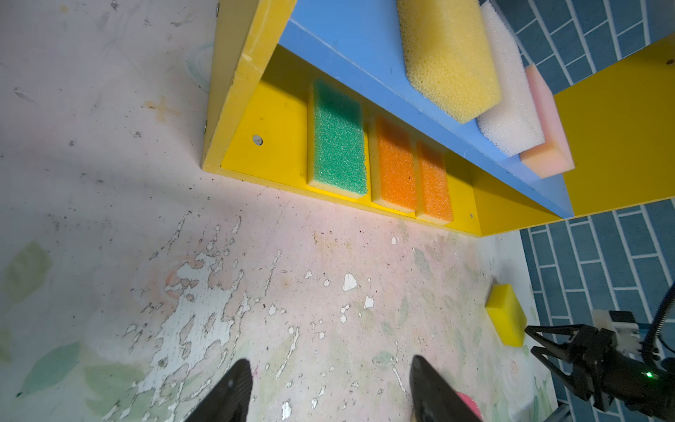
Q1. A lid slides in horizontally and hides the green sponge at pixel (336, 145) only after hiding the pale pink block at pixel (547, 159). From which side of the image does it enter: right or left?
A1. right

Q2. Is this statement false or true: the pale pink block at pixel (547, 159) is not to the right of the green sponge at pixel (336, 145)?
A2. false

